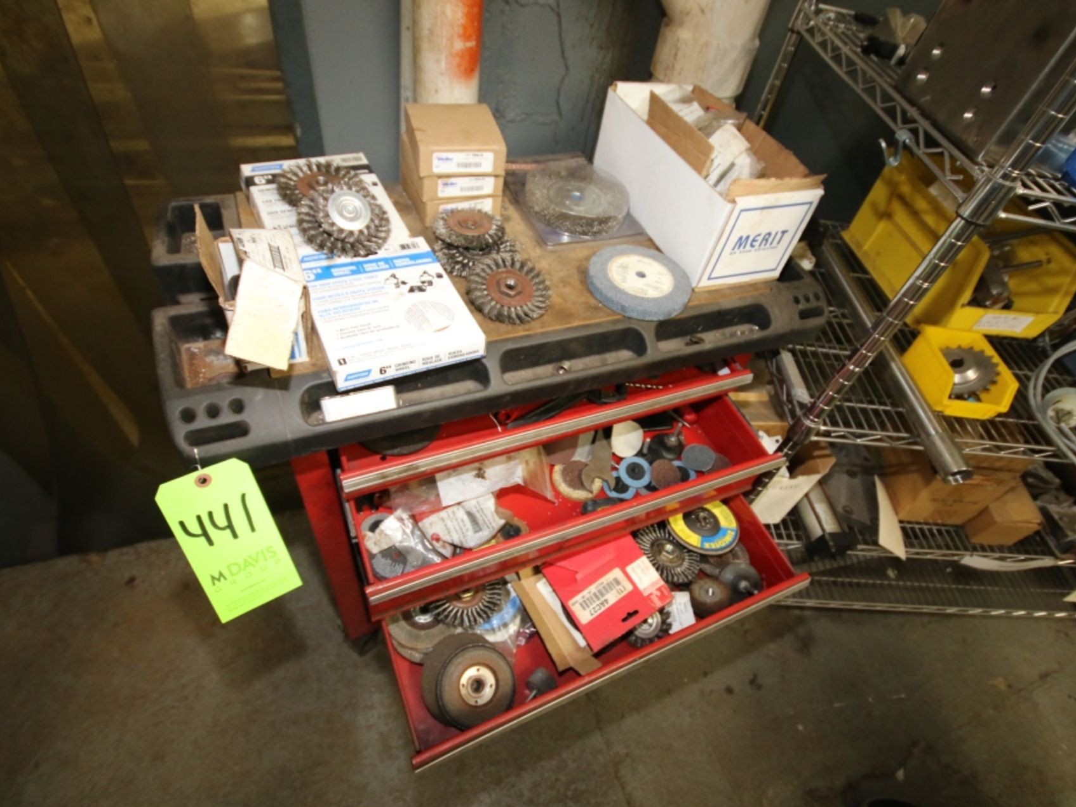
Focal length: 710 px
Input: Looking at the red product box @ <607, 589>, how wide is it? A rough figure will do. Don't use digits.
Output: Fifteen centimetres
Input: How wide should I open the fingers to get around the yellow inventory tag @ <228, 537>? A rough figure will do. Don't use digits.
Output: Nine centimetres
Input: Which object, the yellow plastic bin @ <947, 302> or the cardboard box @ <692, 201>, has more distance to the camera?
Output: The yellow plastic bin
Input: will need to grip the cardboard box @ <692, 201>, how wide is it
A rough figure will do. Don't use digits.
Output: Nineteen centimetres
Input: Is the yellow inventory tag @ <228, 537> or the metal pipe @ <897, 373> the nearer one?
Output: The yellow inventory tag
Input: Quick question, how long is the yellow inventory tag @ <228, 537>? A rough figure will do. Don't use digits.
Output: Fourteen centimetres
